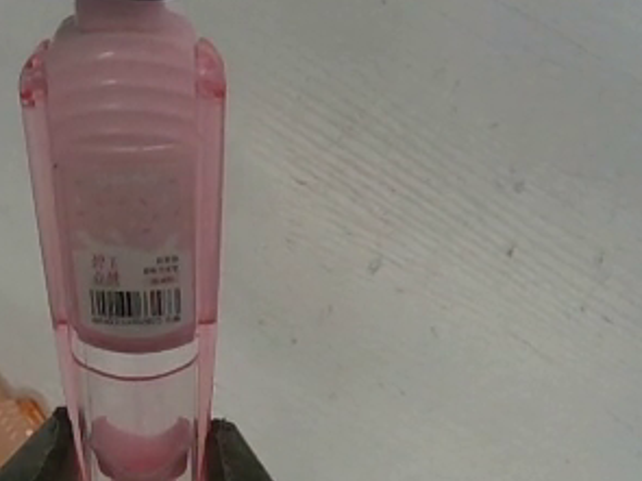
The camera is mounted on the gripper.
Farther one, point (151, 445) or point (366, 188)? point (366, 188)
Between point (216, 22) and point (464, 255), what's the distance in inches? 4.8 inches
How far away does point (307, 94) sit from the point where this was shot in inches? 12.4 inches
What distance is point (314, 303) from the camera at in inches? 12.3 inches
What is the depth value of point (20, 336) in inches? 12.2 inches
Depth estimate for point (216, 22), please. (in inches) 12.4 inches
